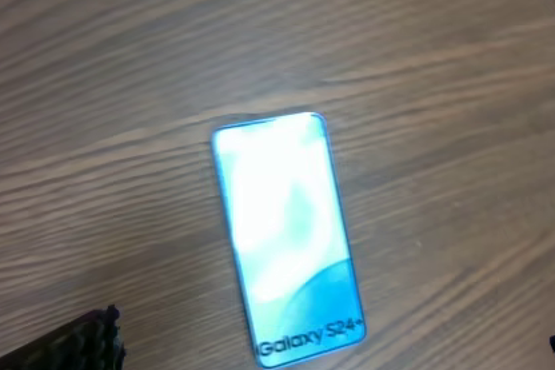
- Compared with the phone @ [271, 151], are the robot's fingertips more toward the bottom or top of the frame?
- bottom
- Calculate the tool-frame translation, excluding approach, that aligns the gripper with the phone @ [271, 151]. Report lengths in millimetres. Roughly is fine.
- 37mm to the left, 37mm down
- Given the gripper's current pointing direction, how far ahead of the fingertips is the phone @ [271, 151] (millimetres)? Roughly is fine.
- ~197mm
